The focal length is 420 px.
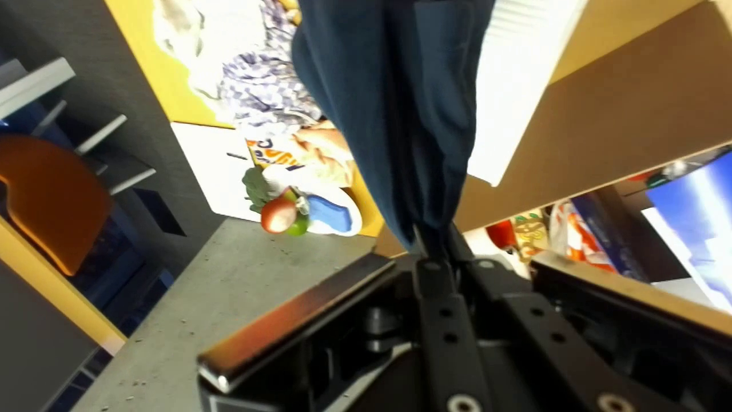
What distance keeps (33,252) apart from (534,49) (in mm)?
2590

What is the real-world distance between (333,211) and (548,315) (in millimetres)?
843

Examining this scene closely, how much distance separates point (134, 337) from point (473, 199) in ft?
2.58

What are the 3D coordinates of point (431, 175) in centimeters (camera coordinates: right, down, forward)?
(2.5, -1.2, 15.9)

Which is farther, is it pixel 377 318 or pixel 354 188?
pixel 354 188

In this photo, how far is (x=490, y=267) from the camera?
5.02 inches

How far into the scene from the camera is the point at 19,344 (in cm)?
263.8

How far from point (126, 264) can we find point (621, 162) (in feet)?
11.88

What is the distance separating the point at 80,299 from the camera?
8.006 ft

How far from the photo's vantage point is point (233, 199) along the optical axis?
108.1 centimetres

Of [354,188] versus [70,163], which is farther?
[70,163]

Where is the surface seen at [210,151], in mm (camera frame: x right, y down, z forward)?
(-363, -128, 985)

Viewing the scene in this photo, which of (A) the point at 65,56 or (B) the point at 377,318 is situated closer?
(B) the point at 377,318

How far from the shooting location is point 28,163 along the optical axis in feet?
6.02

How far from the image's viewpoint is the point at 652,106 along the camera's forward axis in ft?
1.34

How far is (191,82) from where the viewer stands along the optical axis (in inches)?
30.00

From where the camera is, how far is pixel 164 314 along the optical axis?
3.065 ft

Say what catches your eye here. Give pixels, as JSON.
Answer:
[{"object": "shirt", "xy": [394, 115]}]
